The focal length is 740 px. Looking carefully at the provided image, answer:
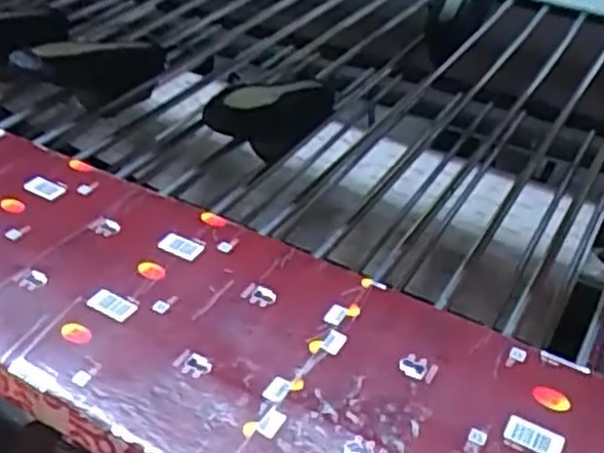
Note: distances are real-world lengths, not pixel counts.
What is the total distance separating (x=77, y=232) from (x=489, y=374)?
15.59 inches

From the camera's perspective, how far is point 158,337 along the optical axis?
59.3cm

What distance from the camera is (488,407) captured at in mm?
552

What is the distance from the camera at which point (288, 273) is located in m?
0.670

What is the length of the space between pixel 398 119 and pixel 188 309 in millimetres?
1086

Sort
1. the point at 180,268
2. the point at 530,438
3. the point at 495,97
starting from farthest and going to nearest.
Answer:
1. the point at 495,97
2. the point at 180,268
3. the point at 530,438

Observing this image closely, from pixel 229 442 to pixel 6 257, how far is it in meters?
0.285

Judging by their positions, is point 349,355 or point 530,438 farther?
point 349,355

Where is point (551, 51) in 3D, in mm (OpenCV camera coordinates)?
(454, -319, 1364)

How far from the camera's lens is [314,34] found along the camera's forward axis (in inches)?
61.62

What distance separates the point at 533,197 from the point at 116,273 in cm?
106.4

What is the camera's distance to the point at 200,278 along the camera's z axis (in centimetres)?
65.2

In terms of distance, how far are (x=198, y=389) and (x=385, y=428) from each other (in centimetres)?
14.0

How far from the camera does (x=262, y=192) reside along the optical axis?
160.4cm

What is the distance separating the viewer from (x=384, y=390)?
0.559m

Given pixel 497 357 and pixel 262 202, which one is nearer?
pixel 497 357

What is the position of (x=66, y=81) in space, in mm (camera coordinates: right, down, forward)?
(-299, -184, 923)

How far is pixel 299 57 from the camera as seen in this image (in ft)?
5.688

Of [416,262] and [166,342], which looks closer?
[166,342]

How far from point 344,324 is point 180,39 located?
1420mm

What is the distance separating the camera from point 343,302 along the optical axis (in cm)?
63.5

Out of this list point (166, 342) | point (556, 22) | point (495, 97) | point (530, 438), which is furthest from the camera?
point (495, 97)

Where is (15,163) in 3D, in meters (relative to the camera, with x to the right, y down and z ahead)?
(-0.311, -0.069, 0.790)
